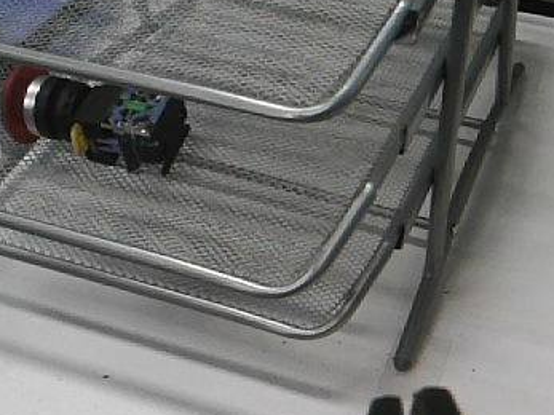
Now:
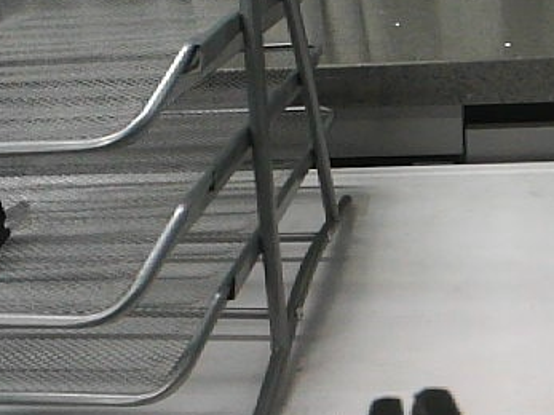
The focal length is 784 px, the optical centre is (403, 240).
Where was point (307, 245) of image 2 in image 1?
[474, 132]
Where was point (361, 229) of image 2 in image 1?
[529, 110]
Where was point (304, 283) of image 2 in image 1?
[466, 188]
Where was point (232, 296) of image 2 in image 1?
[400, 244]
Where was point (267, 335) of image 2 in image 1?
[422, 245]
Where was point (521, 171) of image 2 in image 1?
out of view
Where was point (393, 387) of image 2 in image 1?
[537, 338]
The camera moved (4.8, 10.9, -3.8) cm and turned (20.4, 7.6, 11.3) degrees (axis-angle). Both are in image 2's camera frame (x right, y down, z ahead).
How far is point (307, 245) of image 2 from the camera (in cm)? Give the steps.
In image 1: (474, 132)
Lens distortion: small
Corrected for the turn = (474, 132) rotated by (-20.4, -7.6, -11.3) degrees = (375, 411)
Parallax in y = 411 - 245 = 166 px
Pixels from centre = 411 - 240 = 171 px
Depth = (focal length · move down - pixels from centre · move ahead) / parallax = (784 · 10.9 - 171 · (-3.8)) / 166 = (8545.6 - (-649.8)) / 166 = 9195.4 / 166 = 55.4 cm
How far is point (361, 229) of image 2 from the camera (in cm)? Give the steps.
In image 1: (529, 110)
Lens distortion: small
Corrected for the turn = (529, 110) rotated by (-20.4, -7.6, -11.3) degrees = (424, 379)
Parallax in y = 379 - 229 = 150 px
Pixels from centre = 379 - 240 = 139 px
Depth = (focal length · move down - pixels from centre · move ahead) / parallax = (784 · 10.9 - 139 · (-3.8)) / 150 = (8545.6 - (-528.2)) / 150 = 9073.8 / 150 = 60.5 cm
